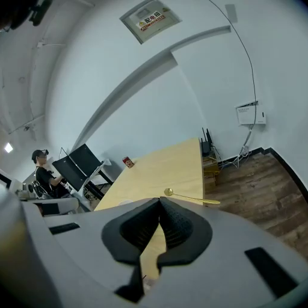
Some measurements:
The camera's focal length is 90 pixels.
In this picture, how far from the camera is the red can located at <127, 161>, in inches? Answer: 26.3
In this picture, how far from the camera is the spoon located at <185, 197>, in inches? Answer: 9.9
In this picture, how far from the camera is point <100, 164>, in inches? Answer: 59.0
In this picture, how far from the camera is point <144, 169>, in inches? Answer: 21.3
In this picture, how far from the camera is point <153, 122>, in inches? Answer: 44.0
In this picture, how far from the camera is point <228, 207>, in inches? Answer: 24.5
